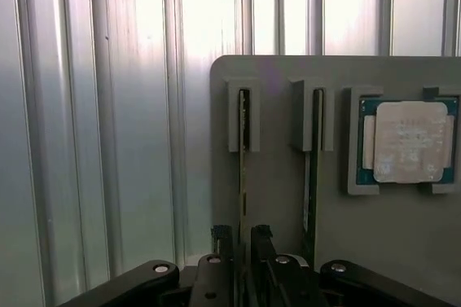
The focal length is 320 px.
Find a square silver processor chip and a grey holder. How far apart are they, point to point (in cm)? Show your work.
Square silver processor chip: at (408, 142), depth ≈ 16.8 cm
Grey holder: at (280, 183), depth ≈ 18.1 cm
Offset across the image ≈ 6.9 cm
Depth offset = 18.1 − 16.8 = 1.3 cm
Straight-line distance = √(offset across the image² + depth offset²) = √(6.9² + 1.3²) = 7.0 cm
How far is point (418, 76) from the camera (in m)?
0.18
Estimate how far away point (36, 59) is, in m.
0.18
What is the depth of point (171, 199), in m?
0.19
